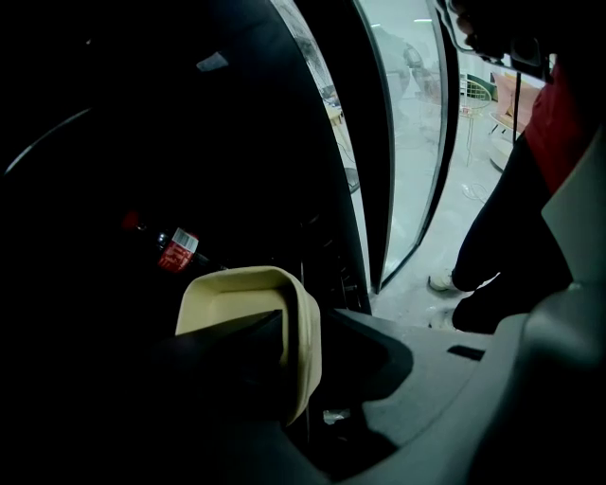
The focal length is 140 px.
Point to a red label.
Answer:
(178, 249)

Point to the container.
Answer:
(232,298)

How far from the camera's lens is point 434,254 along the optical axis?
0.673m

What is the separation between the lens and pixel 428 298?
577 millimetres

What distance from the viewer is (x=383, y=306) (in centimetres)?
65.3

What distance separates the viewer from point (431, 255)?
67.8cm

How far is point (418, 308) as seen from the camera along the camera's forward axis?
0.575 metres

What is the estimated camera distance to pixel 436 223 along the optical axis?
29.55 inches

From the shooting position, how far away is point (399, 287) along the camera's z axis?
670 millimetres

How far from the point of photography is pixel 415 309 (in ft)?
1.908

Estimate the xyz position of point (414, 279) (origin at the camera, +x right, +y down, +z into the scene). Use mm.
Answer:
(603, 209, 658)
